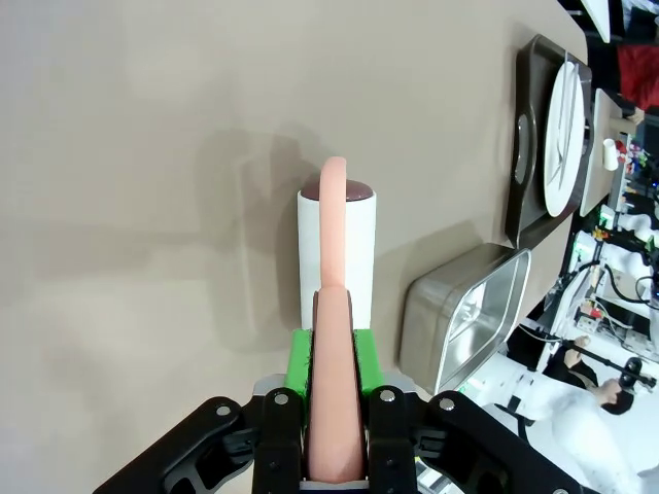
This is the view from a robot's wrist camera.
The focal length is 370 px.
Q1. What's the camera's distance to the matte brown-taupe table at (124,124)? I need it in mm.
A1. around 141 mm

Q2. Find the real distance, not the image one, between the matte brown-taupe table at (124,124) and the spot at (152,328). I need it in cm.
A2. around 10.4 cm

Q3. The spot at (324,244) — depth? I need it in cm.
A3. around 16.5 cm

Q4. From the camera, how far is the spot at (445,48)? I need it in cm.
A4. around 26.7 cm

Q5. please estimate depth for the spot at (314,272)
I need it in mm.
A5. around 190 mm

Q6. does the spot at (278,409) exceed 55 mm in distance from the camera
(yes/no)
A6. yes

